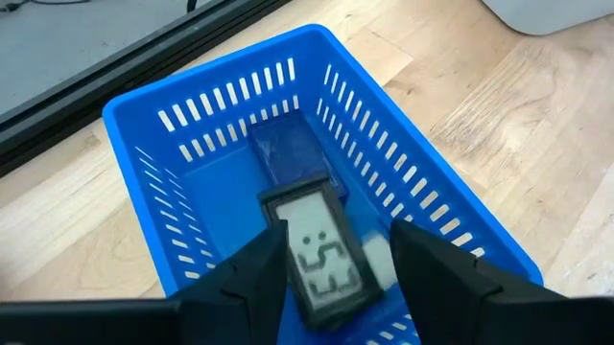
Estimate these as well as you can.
The gap from the gripper tips to the dark-blue rectangle located at (289, 148) is around 76 millimeters.
